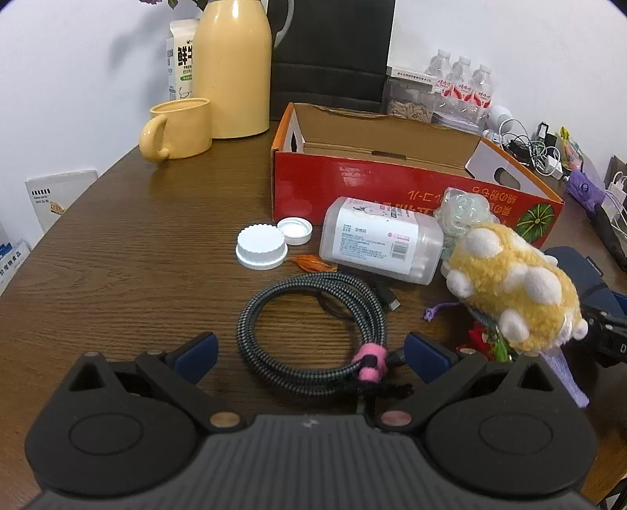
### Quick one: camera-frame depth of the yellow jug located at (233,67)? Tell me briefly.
Maybe 37.2 centimeters.

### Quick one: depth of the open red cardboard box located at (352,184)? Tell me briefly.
Maybe 23.7 centimeters.

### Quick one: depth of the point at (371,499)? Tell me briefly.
Maybe 3.6 centimeters.

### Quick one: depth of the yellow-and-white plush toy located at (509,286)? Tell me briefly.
Maybe 13.9 centimeters.

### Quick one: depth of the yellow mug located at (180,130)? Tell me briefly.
Maybe 35.3 centimeters.

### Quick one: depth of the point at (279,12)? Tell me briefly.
Maybe 42.2 centimeters.

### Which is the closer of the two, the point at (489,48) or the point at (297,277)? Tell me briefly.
The point at (297,277), by the look of it.

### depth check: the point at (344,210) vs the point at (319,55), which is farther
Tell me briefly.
That would be the point at (319,55).

